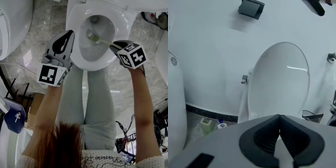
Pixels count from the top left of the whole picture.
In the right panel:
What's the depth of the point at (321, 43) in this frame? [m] about 0.474 m
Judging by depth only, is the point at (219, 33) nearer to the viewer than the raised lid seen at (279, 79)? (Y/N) N
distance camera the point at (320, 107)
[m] about 0.801 m
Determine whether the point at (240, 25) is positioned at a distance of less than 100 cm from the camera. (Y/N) Y
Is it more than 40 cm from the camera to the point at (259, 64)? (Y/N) N
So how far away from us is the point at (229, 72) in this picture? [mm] about 590 mm
